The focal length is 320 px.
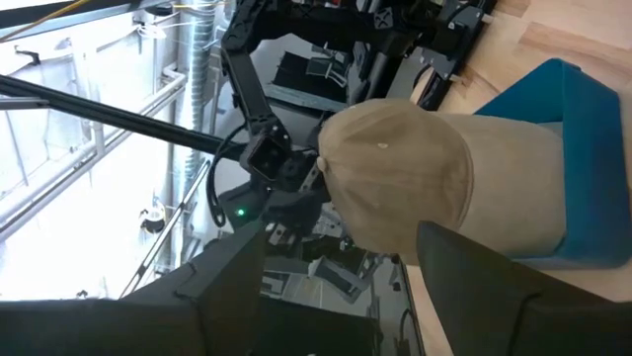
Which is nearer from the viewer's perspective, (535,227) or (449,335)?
(449,335)

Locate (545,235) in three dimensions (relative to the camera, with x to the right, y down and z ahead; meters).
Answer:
(0.195, 0.046, 0.266)

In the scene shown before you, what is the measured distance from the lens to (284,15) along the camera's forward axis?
0.526 meters

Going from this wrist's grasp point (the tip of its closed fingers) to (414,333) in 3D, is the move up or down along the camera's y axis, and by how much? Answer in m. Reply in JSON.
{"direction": "down", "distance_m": 0.225}

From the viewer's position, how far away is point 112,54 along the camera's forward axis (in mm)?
3344

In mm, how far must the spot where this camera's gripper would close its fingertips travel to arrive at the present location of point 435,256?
30

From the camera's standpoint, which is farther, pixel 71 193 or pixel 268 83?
pixel 268 83

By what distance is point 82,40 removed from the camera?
2832mm

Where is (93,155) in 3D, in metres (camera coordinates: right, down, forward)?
(-2.186, -0.252, 3.166)

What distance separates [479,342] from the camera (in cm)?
7.4

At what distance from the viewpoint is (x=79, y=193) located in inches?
126.54

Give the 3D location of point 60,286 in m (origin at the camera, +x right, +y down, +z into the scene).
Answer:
(-2.566, 1.069, 3.230)

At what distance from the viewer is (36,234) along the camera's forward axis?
286.2 centimetres

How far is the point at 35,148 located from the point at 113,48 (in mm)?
1312

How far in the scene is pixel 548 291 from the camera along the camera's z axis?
2.43 inches

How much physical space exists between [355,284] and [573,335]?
6.773 ft

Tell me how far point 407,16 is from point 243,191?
0.418 meters

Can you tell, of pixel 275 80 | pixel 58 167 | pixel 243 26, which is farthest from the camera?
pixel 275 80

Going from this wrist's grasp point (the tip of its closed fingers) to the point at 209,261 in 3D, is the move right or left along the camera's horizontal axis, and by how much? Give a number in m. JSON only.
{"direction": "left", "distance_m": 0.034}

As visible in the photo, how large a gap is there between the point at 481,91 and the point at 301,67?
6003mm

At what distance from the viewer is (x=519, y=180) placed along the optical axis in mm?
271

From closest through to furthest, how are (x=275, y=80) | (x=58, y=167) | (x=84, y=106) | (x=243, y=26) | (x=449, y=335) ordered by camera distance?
1. (x=449, y=335)
2. (x=243, y=26)
3. (x=84, y=106)
4. (x=58, y=167)
5. (x=275, y=80)

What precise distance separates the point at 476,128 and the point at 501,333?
0.259m

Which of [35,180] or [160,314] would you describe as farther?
[35,180]

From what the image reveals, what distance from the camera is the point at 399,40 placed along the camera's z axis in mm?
575

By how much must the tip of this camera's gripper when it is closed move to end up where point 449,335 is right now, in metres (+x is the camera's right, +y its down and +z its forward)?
(0.026, 0.023, -0.023)

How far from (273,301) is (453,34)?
2514mm
